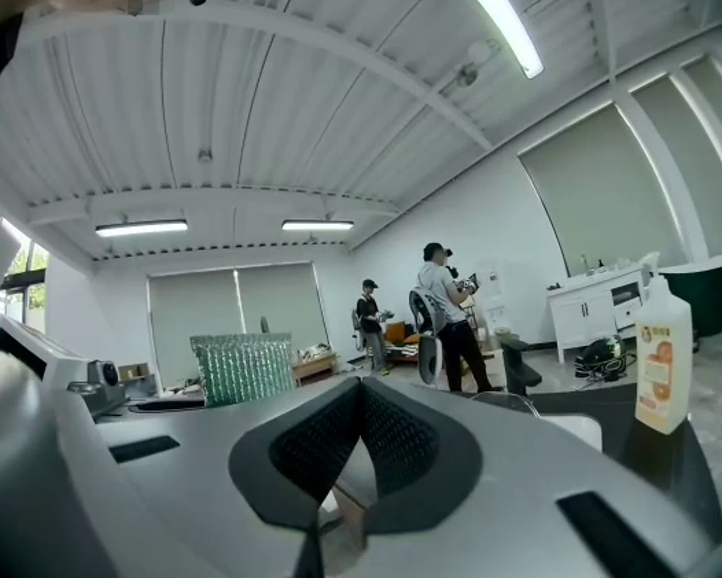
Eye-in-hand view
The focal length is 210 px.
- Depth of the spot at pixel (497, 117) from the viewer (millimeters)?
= 1694
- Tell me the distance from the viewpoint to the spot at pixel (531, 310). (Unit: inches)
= 82.4
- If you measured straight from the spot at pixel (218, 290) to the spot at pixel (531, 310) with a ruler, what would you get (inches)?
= 182.2
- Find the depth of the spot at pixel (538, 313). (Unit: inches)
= 80.0
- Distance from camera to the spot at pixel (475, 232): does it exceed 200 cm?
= yes
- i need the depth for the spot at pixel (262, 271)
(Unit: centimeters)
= 362.1
